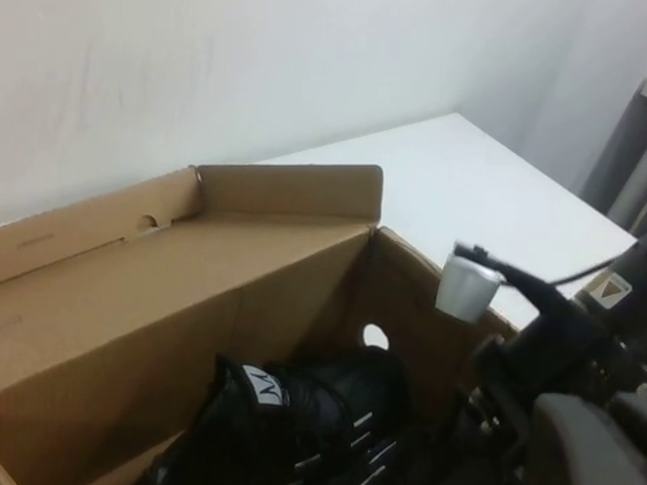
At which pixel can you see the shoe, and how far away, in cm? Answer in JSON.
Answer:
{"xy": [307, 421], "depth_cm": 47.7}

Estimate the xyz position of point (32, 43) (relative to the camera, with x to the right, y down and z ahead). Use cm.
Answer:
(-21.3, -14.5, 59.7)

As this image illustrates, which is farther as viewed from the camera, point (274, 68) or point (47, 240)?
point (274, 68)

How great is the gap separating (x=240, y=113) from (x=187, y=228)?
0.17 meters

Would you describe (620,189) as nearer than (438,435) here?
No

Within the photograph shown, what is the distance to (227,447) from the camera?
0.45m

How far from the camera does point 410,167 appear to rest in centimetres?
92.2

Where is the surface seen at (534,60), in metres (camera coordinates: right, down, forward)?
(0.279, -0.241, 1.112)

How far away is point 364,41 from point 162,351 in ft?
1.60

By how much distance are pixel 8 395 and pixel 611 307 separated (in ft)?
0.95

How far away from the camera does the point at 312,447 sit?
1.557ft

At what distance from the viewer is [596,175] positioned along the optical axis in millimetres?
1526

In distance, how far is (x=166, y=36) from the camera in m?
0.68

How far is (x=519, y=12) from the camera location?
1012mm

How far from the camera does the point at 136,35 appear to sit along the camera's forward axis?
65.5cm

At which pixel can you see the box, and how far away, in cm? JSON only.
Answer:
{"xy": [134, 339], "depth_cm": 44.4}

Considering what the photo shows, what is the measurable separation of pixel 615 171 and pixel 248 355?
3.902 feet

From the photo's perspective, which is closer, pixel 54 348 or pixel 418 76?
pixel 54 348

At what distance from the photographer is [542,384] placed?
0.38 metres
